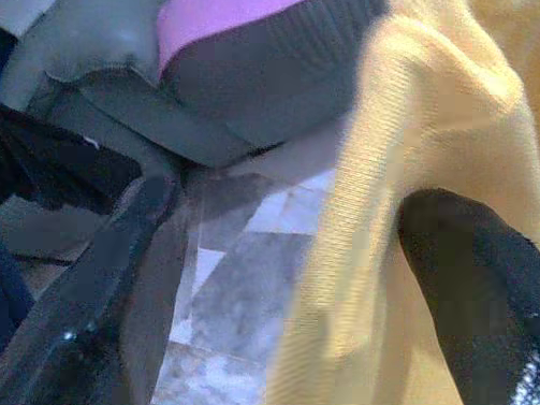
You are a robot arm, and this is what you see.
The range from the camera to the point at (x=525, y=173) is 0.097 m.
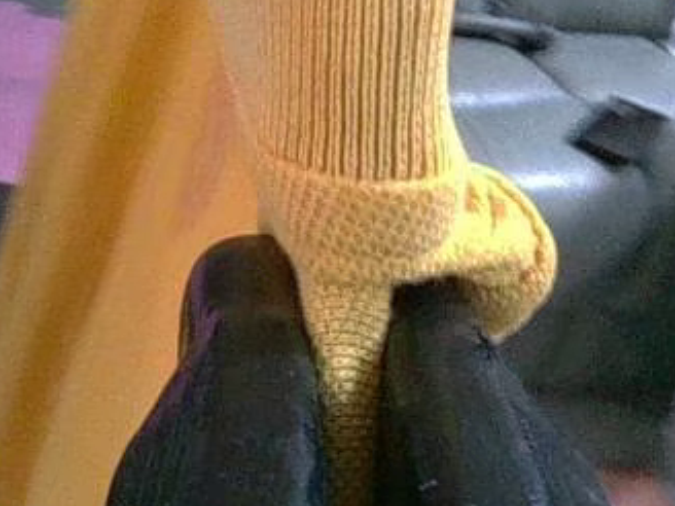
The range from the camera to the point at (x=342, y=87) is 0.068 m.
